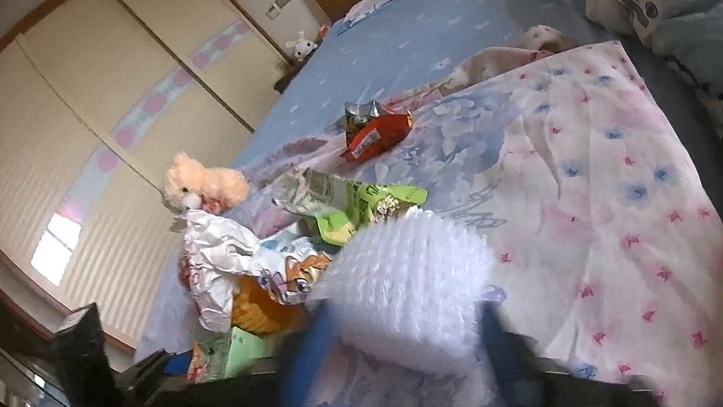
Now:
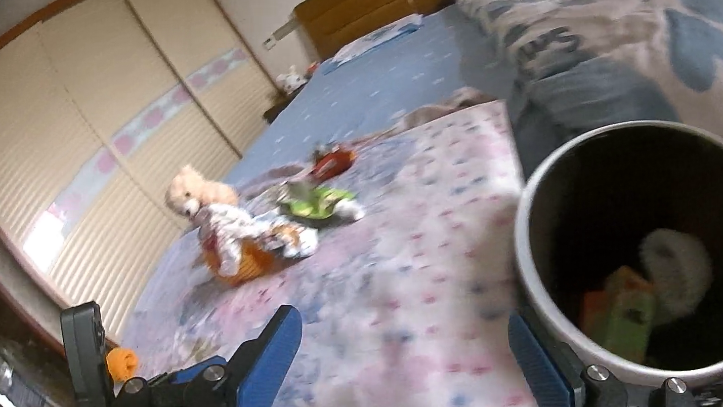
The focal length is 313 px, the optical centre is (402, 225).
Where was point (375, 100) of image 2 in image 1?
[405, 53]
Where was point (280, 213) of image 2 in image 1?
[301, 234]
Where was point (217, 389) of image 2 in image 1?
on the gripper
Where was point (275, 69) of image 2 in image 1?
[282, 37]
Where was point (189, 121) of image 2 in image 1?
[194, 102]
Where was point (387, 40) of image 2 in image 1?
out of view
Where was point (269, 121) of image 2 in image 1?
[281, 91]
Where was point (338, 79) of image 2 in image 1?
[355, 37]
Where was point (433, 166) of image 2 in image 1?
[564, 140]
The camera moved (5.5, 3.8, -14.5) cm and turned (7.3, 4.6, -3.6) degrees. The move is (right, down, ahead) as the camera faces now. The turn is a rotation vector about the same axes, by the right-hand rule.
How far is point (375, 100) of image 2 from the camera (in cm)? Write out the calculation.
Match in image 1: (405, 53)
Lens distortion: too large to triangulate
Depth by eye: about 87.3 cm
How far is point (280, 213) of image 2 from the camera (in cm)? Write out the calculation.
Match in image 1: (301, 234)
Lens distortion: too large to triangulate
Depth by eye: about 33.6 cm
